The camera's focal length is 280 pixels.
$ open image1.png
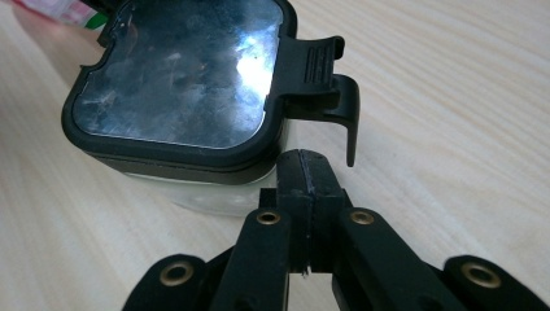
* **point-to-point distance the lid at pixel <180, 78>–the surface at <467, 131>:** 173 mm
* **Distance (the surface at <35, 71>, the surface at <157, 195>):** 155 mm
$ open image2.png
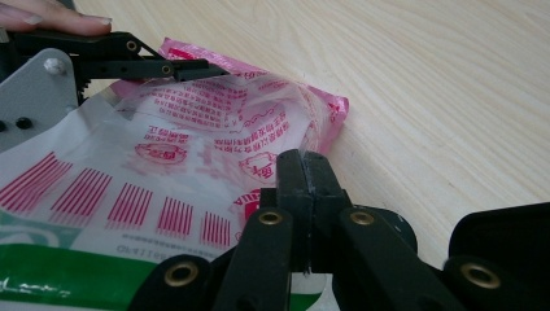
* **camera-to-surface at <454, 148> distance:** 235 mm
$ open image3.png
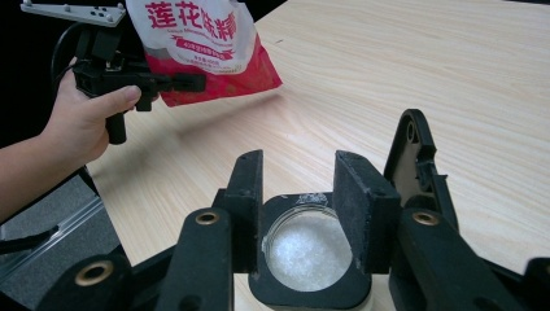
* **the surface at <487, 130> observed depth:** 284 mm
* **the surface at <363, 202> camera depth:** 76 mm
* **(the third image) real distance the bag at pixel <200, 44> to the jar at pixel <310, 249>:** 241 mm
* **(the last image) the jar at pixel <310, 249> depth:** 194 mm
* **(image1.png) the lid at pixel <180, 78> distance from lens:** 80 mm
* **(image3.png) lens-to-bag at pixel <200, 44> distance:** 306 mm
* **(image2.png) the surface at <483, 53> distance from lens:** 260 mm
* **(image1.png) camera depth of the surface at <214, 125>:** 93 mm
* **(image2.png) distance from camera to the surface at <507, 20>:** 268 mm
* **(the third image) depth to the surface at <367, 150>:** 309 mm
